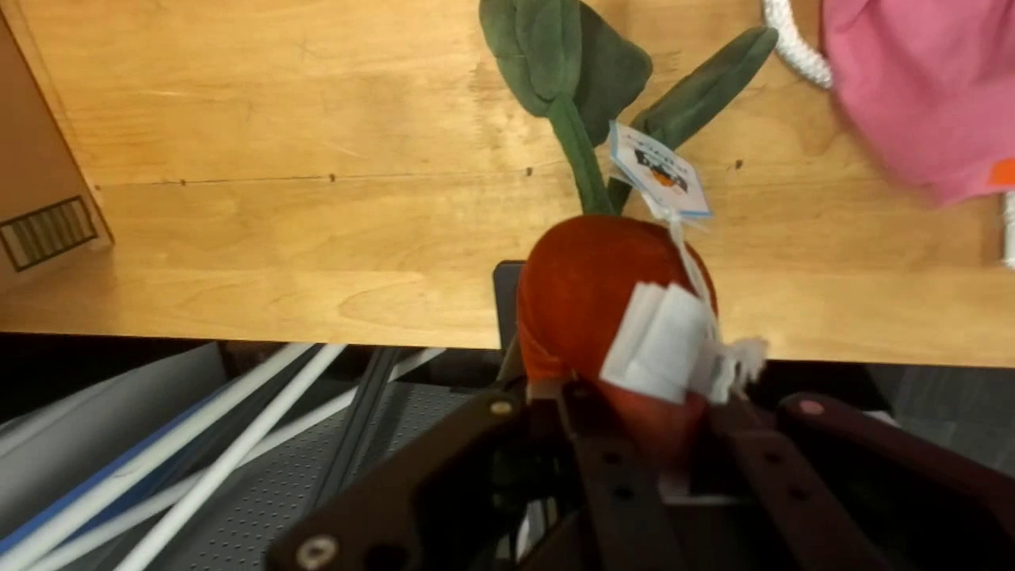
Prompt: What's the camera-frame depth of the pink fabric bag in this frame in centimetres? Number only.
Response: 31.7

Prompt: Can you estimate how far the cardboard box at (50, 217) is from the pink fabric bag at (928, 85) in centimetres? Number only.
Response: 62.0

